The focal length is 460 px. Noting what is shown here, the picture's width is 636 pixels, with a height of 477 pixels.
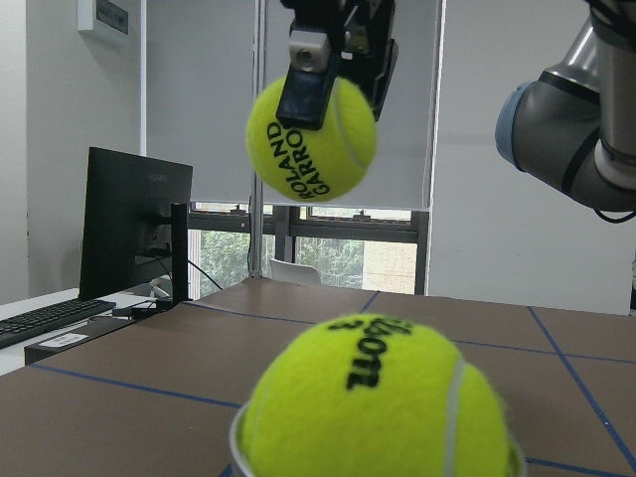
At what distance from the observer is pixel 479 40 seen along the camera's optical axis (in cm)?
228.8

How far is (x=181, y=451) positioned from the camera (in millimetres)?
484

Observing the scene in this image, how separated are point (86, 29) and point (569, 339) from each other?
8.299ft

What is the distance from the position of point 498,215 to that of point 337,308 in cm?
153.2

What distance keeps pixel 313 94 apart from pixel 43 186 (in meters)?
2.301

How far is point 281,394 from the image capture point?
116 millimetres

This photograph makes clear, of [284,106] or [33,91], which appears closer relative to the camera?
[284,106]

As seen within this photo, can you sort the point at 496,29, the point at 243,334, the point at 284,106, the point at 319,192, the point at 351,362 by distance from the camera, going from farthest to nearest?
the point at 496,29
the point at 243,334
the point at 319,192
the point at 284,106
the point at 351,362

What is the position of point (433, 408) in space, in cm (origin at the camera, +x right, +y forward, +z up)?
(2.7, 10.8, -3.9)

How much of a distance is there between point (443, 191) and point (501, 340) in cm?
157.1

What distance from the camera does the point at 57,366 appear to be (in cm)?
69.0

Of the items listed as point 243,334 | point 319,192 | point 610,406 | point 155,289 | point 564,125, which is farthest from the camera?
point 155,289

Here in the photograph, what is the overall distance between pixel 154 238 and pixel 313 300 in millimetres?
442

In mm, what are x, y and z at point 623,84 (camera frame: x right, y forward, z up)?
(222, 334, 113)

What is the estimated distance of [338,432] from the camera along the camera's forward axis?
0.344ft

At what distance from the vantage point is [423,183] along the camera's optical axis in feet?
8.099

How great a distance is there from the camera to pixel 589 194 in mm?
447

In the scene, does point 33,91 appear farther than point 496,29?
No

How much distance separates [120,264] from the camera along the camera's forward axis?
41.41 inches

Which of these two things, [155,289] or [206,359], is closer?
[206,359]

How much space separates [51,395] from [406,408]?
631 millimetres

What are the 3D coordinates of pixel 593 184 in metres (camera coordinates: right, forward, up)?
(0.262, 0.438, 0.053)

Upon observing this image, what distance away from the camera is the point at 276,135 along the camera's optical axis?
0.837 feet
